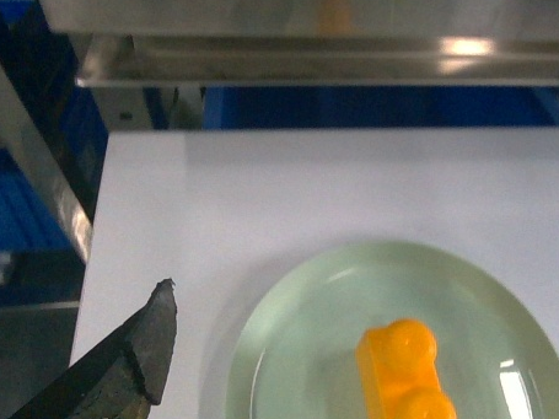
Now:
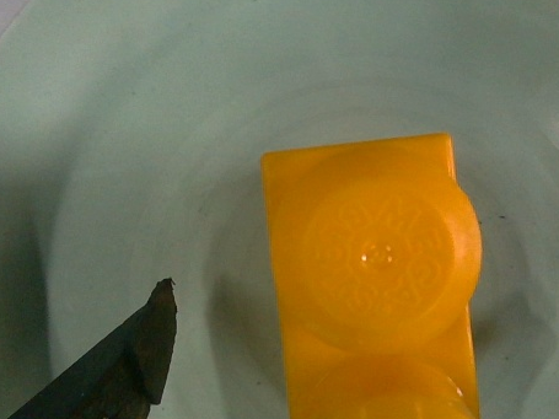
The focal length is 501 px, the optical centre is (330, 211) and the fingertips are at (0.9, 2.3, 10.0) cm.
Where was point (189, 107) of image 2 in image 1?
[322, 321]
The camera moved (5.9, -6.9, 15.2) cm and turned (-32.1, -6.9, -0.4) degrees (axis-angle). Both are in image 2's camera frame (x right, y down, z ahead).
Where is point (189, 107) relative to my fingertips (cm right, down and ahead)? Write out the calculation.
In image 1: (322, 321)
Lens distortion: small
Without the rotation = (322, 321) rotated by (32.1, 6.9, 0.4) degrees = (385, 31)
Shift in x = 385 - 189 = 196 px
Pixels from centre = 385 - 330 = 55 px
Depth = (focal length × move right - pixels from centre × move ahead) / shift = (501 × 5.9 - 55 × 15.2) / 196 = (2955.9 - 836) / 196 = 2119.9 / 196 = 10.8 cm
Right of the camera = (x - centre x) × depth / focal length = (189 - 330) × 10.8 / 501 = -3.0 cm
Down from the camera = (y - centre y) × depth / focal length = (107 - 211) × 10.8 / 501 = -2.2 cm
From the fingertips = (right, down, depth) - fingertips = (-3.0, -2.2, 10.8) - (0.9, 2.3, 10.0) = (-3.9, -4.5, 0.8) cm
Is that point where the fingertips would close? no
